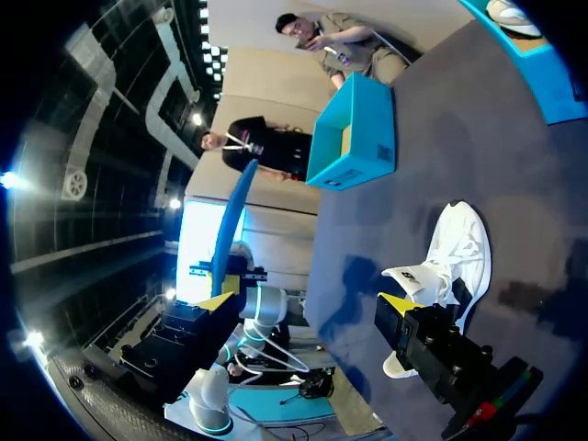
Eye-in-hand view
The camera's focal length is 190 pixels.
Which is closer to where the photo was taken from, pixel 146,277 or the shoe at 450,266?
the shoe at 450,266
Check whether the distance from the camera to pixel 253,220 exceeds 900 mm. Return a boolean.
true
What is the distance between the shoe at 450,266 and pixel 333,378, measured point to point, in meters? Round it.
about 2.47 m
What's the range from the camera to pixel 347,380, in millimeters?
about 1549 mm
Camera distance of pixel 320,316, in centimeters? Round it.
about 79 cm
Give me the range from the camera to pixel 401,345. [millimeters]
about 72 mm
